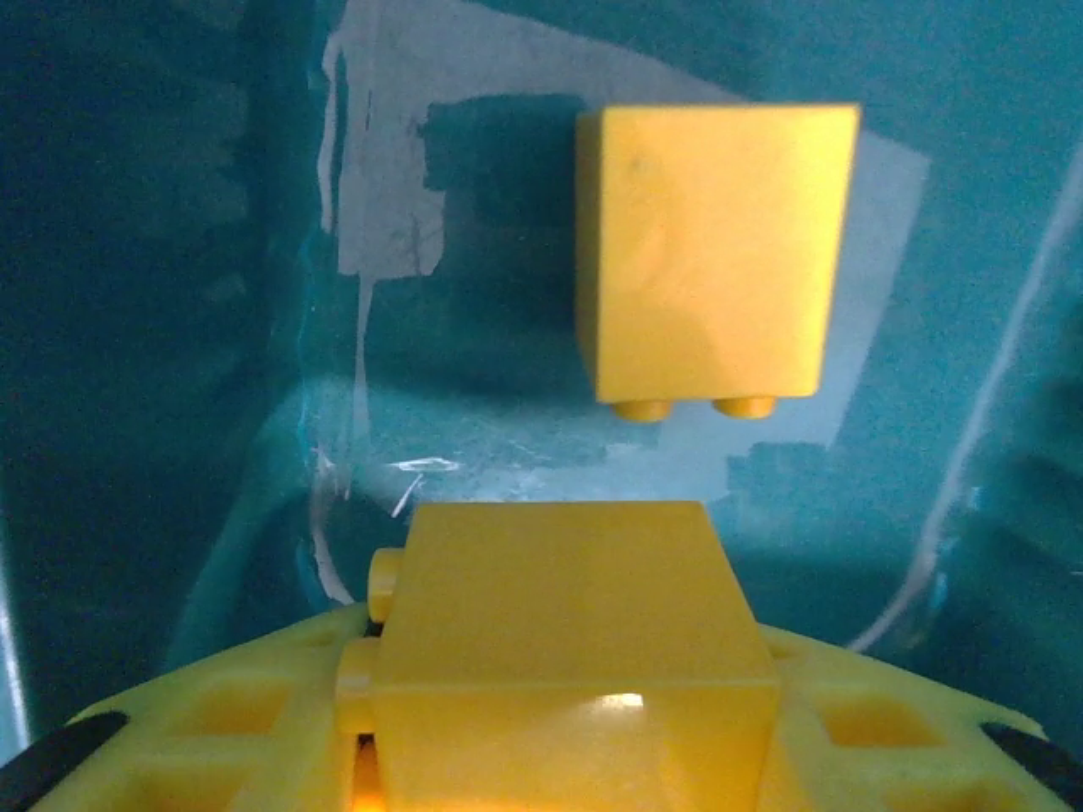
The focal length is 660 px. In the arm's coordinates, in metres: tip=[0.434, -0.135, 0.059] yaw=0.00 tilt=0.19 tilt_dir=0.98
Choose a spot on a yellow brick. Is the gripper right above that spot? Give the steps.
Yellow brick: at (567, 592)
Where the gripper would land: (550, 647)
Error right in the image ≈ 0.001 m
Error up in the image ≈ 0.019 m
Image right, in the arm's axes = (cos(yaw), sin(yaw)) = (cos(0.00), sin(0.00)) = (1.000, 0.000)
Image up, in the arm's axes = (-sin(yaw), cos(yaw)) = (0.000, 1.000)
Move = error right × image right + error up × image up = 0.001 × (1.000, 0.000) + 0.019 × (0.000, 1.000) = (0.001, 0.019) m
Target = tip + move = (0.434, -0.135) + (0.001, 0.019) = (0.435, -0.116) m
Distance to move = √(0.001² + 0.019²) = 0.019 m
Lined up (within 0.02 m)? 0.019 < 0.02, so yes
